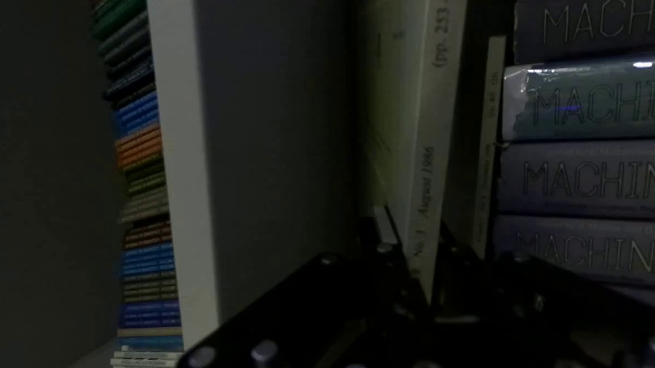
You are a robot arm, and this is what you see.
**Question:** Which is closer to the camera if you compare the spot at pixel 39,358 and the spot at pixel 225,260?
**Answer:** The spot at pixel 225,260

**Question:** Camera distance of the spot at pixel 319,240? Use cm.
**Answer:** Roughly 23.8 centimeters

**Question:** Distance of the spot at pixel 214,191 from camera < 20 centimeters?
**Answer:** Yes

**Question:** what depth is the spot at pixel 17,87 at
Use cm.
**Answer:** Roughly 44.7 centimeters

